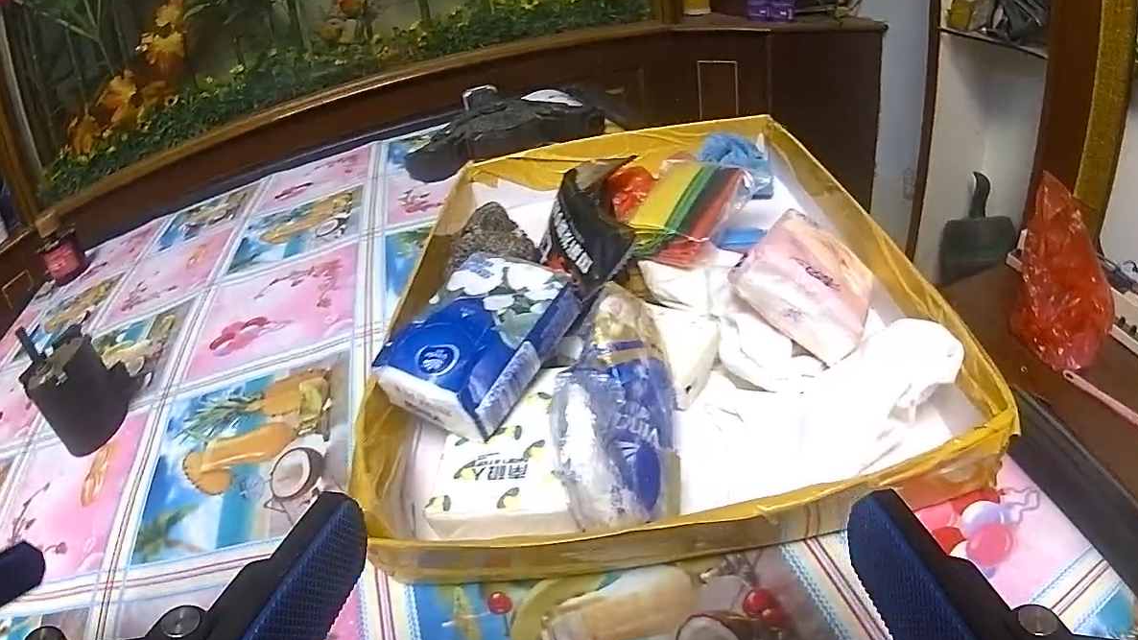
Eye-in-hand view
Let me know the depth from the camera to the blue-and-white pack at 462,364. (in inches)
8.4
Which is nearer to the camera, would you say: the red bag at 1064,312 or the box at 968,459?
box
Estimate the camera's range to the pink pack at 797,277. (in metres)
0.217
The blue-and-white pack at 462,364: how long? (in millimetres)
78
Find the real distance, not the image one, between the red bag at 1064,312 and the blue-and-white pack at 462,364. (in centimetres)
98.1
